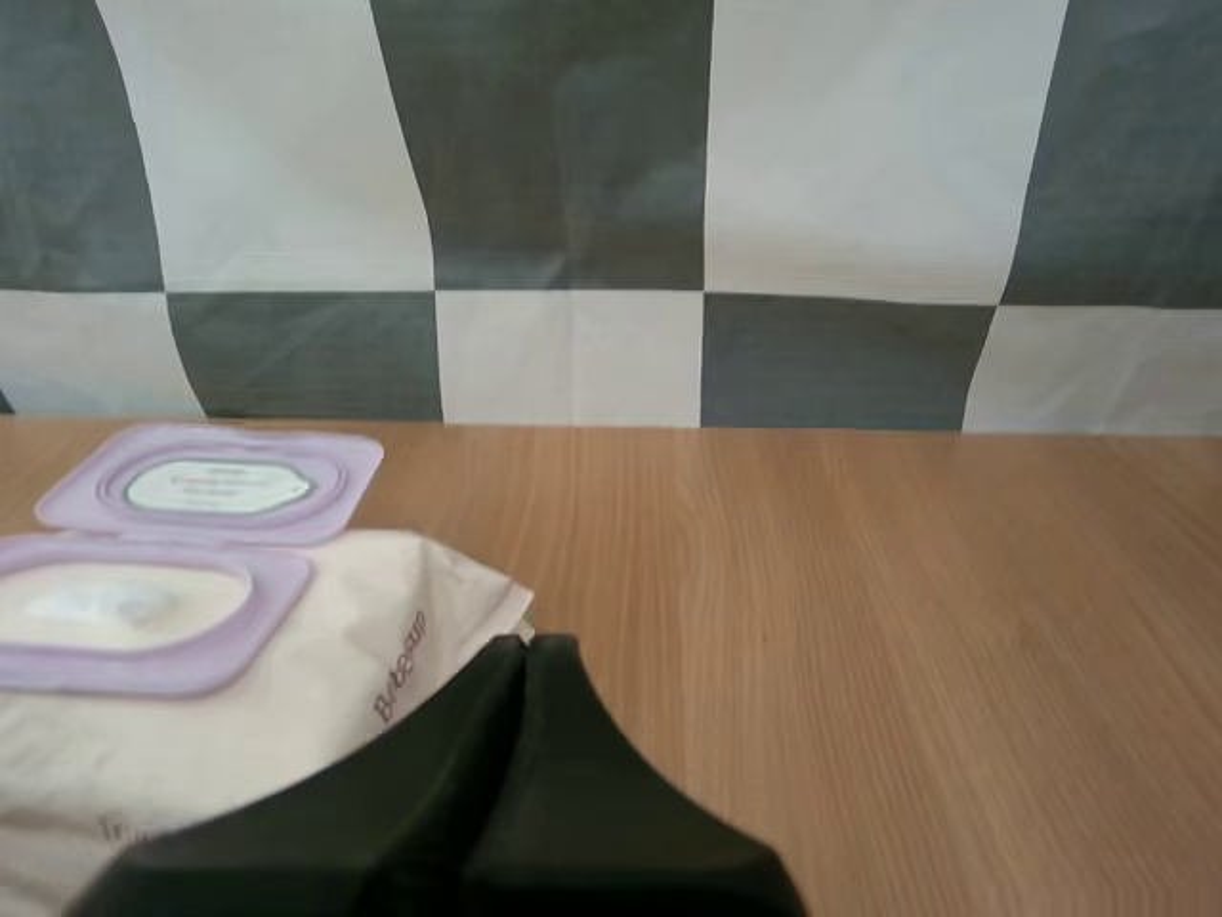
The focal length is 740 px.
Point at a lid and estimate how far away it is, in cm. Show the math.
Location: (188, 482)
Edge pixels: (70, 474), (361, 493)
Size in pixels = √((361 - 70)² + (493 - 474)²) = 292 px
True size ≈ 10.8 cm
Distance from the camera = focal length × true size / size in pixels = 740 × 10.8 / 292 = 27.4 cm
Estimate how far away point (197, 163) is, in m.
0.40
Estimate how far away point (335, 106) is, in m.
0.37
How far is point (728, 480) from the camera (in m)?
0.40
